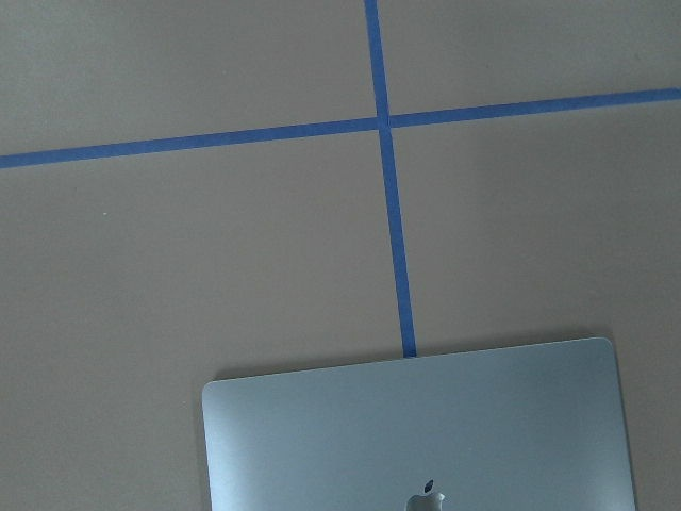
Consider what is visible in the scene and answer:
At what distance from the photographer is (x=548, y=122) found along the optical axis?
387mm

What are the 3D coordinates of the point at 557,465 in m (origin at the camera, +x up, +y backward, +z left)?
(-0.152, -0.362, -0.158)

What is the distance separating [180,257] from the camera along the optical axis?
0.380 m

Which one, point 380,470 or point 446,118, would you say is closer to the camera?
point 380,470

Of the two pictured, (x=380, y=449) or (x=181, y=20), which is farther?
(x=181, y=20)

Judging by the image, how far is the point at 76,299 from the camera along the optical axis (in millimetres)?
377

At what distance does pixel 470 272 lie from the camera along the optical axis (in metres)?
0.379

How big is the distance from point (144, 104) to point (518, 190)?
300mm

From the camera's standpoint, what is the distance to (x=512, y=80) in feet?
1.276

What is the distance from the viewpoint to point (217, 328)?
1.234 ft

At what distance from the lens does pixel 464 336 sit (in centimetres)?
37.5

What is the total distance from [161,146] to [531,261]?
0.300 meters

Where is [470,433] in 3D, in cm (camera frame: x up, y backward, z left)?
(-12.9, -36.4, -9.6)

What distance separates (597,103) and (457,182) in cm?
12.8

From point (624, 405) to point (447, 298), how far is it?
0.154 meters

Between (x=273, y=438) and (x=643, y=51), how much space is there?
415 mm

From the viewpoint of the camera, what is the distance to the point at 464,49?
0.391 metres

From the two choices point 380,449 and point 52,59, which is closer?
point 380,449

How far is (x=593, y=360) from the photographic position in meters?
0.368

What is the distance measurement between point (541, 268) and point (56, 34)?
423 mm

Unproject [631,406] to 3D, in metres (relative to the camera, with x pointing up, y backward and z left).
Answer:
(-0.111, -0.371, -0.218)
